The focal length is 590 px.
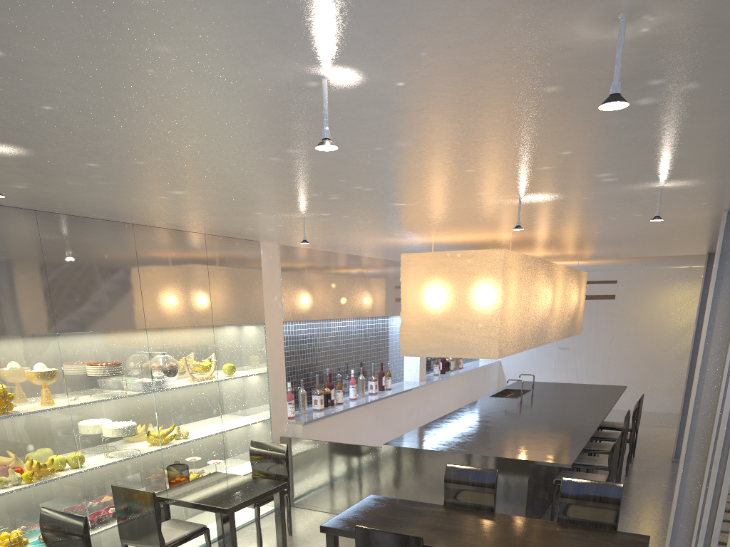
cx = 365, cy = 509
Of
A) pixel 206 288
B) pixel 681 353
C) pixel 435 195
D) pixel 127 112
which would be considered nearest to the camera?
pixel 127 112

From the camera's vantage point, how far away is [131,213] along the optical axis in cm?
173

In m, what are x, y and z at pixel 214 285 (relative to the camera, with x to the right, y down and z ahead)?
(-0.60, -0.88, 2.32)

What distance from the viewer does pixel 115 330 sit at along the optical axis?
6.42 feet

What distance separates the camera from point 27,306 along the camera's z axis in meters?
1.67

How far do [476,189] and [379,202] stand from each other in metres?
0.29

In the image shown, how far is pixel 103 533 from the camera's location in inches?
79.4

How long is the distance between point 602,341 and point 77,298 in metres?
4.86

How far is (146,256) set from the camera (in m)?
2.01

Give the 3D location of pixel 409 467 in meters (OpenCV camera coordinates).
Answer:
(0.20, -0.18, 2.60)

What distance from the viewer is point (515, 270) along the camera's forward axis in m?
2.45

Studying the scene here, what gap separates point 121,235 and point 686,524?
2.20 metres

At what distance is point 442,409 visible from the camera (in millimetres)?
4635

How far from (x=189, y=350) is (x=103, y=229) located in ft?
1.66

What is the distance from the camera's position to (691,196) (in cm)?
154

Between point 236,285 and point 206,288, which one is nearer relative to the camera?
point 206,288

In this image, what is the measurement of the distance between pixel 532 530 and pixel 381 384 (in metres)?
2.34

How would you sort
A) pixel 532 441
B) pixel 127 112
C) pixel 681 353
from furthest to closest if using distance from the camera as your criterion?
pixel 681 353, pixel 532 441, pixel 127 112

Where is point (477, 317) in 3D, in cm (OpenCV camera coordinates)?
(46, -78, 239)

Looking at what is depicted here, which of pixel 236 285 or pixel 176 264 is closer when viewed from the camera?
pixel 176 264

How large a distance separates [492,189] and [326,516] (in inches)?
66.9

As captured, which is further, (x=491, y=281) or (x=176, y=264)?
(x=491, y=281)

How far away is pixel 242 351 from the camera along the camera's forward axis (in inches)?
99.2
